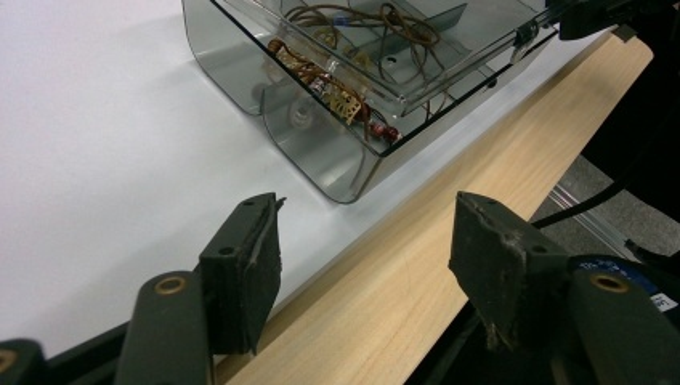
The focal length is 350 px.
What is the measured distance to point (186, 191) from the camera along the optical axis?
14.5cm

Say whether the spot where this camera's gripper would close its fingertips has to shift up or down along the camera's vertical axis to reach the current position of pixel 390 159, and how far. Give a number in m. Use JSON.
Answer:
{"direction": "up", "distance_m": 0.020}

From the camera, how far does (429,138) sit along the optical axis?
162 mm

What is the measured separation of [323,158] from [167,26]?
13.1 centimetres

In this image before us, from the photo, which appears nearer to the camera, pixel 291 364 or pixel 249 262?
pixel 249 262

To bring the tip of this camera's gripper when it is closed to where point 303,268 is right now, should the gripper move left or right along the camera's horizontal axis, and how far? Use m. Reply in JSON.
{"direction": "left", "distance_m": 0.024}

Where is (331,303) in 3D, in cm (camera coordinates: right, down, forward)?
(-0.4, 5.0, 15.5)

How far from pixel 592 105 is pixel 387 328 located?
29.0cm

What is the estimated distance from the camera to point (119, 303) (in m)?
0.116

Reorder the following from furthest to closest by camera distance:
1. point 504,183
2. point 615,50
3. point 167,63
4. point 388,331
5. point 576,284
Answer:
point 615,50
point 504,183
point 167,63
point 388,331
point 576,284

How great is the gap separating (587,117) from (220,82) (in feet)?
0.976

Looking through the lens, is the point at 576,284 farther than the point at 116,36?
No

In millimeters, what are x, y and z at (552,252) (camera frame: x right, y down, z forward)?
(42, 12, 69)

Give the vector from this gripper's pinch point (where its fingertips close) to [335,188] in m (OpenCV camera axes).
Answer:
(-0.011, -0.009, 0.038)

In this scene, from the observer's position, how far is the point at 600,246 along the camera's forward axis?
1008 millimetres

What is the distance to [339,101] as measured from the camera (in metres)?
0.161

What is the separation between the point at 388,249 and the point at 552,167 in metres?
0.151

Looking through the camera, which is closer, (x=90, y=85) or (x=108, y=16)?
(x=90, y=85)

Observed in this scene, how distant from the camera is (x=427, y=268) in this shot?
18.0 centimetres

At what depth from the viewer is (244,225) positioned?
0.078 meters

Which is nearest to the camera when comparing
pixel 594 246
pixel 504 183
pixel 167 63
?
pixel 167 63

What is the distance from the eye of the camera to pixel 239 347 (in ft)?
0.219

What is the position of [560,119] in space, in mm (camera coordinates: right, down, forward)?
(180, -60, 282)

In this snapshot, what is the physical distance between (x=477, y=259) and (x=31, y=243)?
0.143m

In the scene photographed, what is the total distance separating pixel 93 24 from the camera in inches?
7.12

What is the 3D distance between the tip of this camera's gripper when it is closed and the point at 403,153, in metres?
0.040

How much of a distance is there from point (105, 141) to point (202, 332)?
5.15 inches
